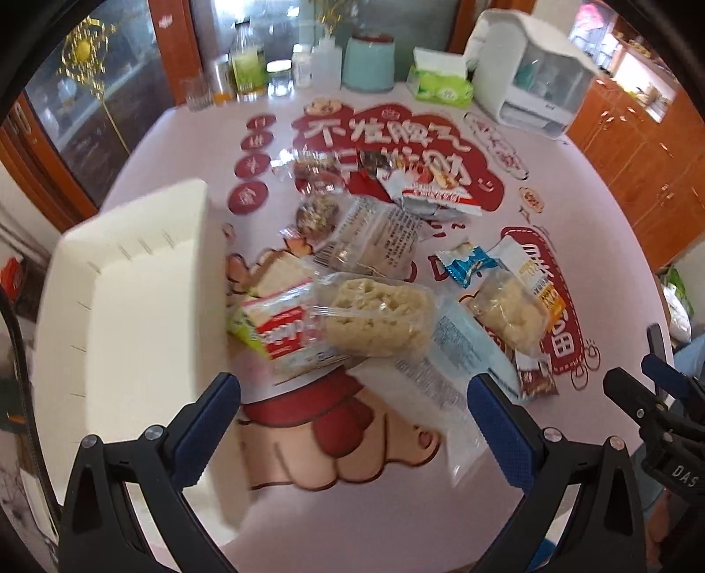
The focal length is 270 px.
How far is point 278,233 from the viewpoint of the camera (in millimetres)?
297

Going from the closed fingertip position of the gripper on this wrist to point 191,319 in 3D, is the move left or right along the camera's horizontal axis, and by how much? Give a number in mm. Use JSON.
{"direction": "left", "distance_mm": 109}

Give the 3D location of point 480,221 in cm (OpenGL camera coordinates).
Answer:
(17.4, 10.3, -32.5)

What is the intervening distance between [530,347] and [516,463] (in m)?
0.221

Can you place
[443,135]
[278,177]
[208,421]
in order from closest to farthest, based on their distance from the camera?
1. [208,421]
2. [278,177]
3. [443,135]

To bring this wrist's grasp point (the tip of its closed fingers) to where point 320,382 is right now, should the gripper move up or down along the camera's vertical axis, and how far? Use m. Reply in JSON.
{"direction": "down", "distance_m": 0.042}

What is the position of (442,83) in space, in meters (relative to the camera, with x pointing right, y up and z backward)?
(0.193, 0.454, -0.413)

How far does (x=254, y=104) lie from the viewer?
16.81 inches

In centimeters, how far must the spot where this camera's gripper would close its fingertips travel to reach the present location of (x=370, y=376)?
9.3

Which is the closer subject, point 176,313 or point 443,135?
point 176,313

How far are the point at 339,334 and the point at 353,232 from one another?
99mm

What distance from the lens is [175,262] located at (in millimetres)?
272

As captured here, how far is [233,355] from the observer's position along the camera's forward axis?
240 millimetres

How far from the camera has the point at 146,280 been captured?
0.262 m

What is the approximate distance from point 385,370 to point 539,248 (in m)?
0.294

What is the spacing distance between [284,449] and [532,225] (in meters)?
0.433

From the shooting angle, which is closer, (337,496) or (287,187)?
(337,496)

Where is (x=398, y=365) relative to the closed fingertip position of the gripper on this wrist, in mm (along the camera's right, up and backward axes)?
(39, -20, -82)

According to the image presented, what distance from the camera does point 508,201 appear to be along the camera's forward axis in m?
0.348

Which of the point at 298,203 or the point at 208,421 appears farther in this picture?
the point at 298,203

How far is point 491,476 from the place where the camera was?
0.666 ft

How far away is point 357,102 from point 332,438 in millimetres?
555

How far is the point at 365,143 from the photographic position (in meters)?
0.375

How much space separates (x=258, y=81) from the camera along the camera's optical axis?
40.8 centimetres

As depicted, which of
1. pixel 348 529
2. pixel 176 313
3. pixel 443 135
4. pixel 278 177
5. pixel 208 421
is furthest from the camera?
pixel 443 135

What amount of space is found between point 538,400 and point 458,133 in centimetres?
46.1

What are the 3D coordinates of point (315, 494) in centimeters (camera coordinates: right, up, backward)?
(-3.2, -17.6, -19.4)
